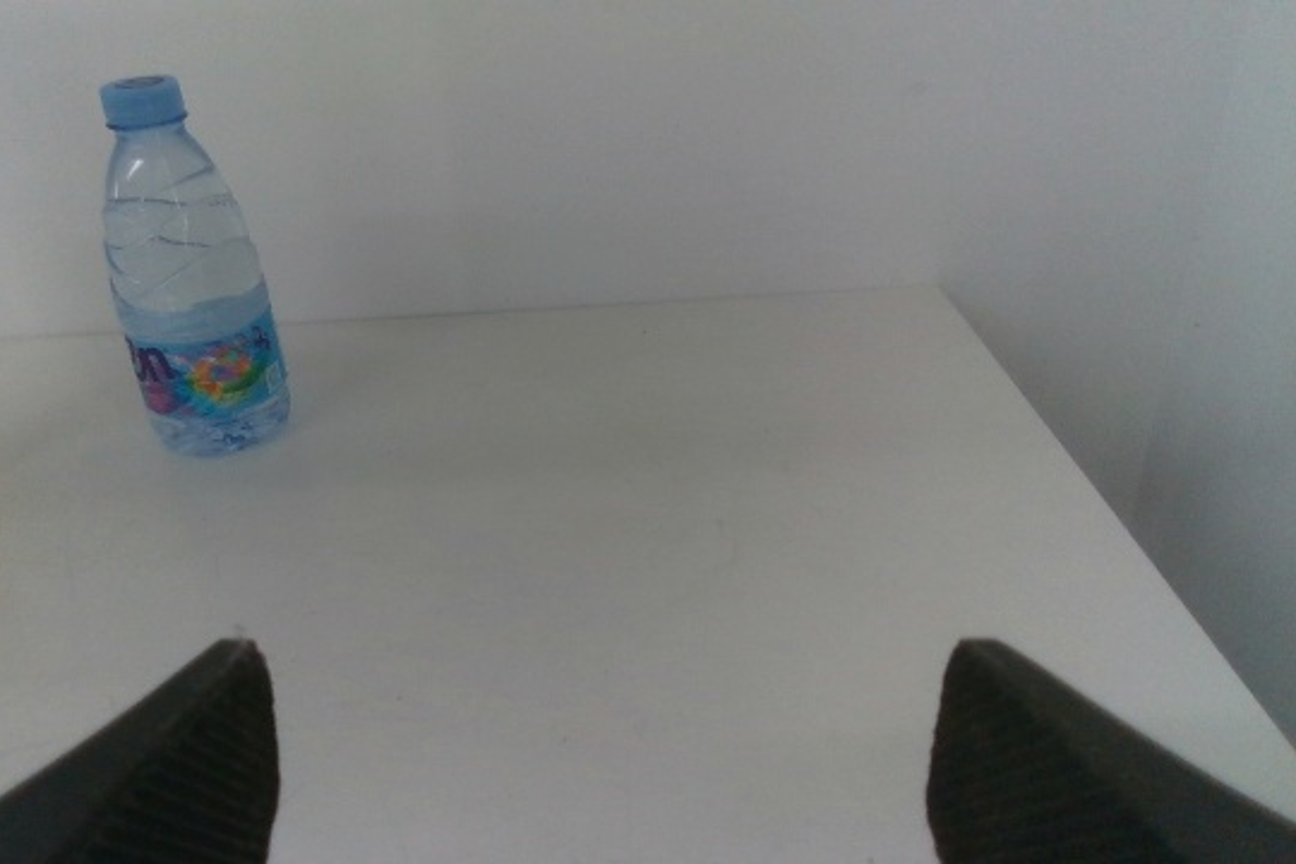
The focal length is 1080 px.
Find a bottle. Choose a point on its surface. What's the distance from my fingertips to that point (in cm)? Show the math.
Where the fingertips would meet: at (598, 730), depth ≈ 11.9 cm
Bottle: at (188, 279), depth ≈ 47.7 cm
Ahead = object depth − fingertip depth = 47.7 − 11.9 = 35.8 cm
Right of the fingertips ≈ -15.8 cm
Down from the fingertips ≈ -10.1 cm
Straight-line distance = √(ahead² + right² + down²) = √(35.8² + (-15.8)² + (-10.1)²) = 40.4 cm
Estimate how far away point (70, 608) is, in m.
0.423
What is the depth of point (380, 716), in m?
0.360
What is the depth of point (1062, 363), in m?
0.672
